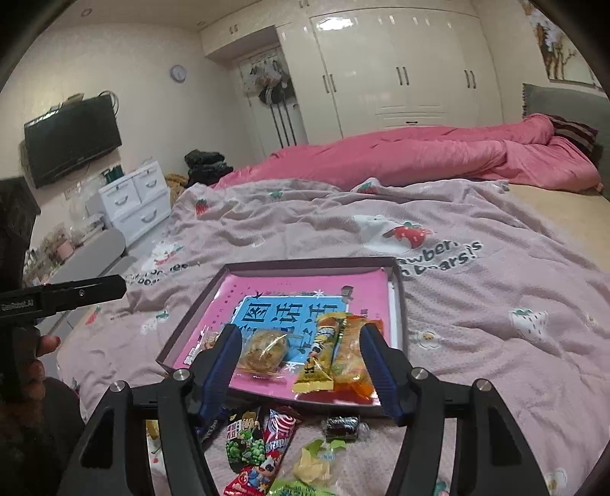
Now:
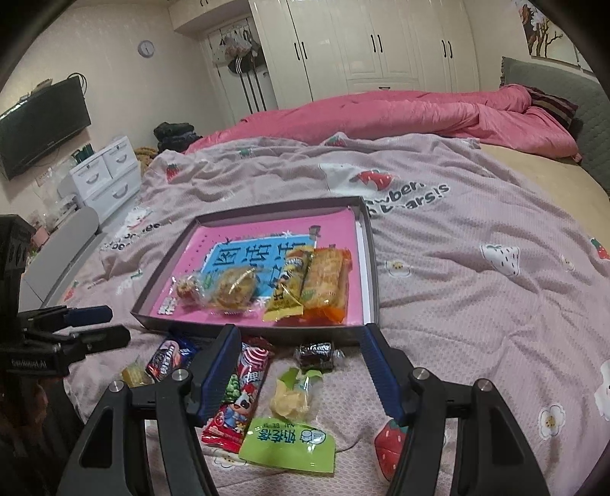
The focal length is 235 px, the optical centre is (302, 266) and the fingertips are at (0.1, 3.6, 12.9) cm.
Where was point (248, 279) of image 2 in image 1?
[279, 345]
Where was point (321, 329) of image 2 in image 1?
[349, 406]
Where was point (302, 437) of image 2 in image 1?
out of view
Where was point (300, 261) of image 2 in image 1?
[332, 331]
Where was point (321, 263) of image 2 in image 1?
[353, 335]
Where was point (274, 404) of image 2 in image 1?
[298, 471]
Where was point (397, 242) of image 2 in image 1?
[428, 308]
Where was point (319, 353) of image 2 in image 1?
[346, 427]
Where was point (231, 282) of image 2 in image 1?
[262, 347]
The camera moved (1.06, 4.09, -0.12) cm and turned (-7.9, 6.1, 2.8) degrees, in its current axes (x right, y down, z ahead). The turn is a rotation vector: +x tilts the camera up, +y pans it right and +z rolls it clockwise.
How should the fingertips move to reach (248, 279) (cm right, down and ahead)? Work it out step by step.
Match in image 1: (279, 345)
Lens distortion: too large to triangulate
Depth by eye ≈ 25.9 cm
Right of the camera = (x − centre x) × depth / focal length = (248 − 302) × 25.9 / 235 = -6.0 cm
Down from the camera = (y − centre y) × depth / focal length = (279 − 266) × 25.9 / 235 = 1.4 cm
From the fingertips = (right, down, depth) − fingertips = (-6.0, 1.4, 25.9) − (0.1, 3.6, 12.9) = (-6.1, -2.2, 13.0) cm
Between the fingers? no
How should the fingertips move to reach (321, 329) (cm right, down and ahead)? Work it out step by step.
Match in image 1: (349, 406)
Lens distortion: too large to triangulate
Depth by eye ≈ 19.3 cm
Right of the camera = (x − centre x) × depth / focal length = (321 − 302) × 19.3 / 235 = 1.6 cm
Down from the camera = (y − centre y) × depth / focal length = (329 − 266) × 19.3 / 235 = 5.2 cm
From the fingertips = (right, down, depth) − fingertips = (1.6, 5.2, 19.3) − (0.1, 3.6, 12.9) = (1.5, 1.6, 6.4) cm
Between the fingers? no
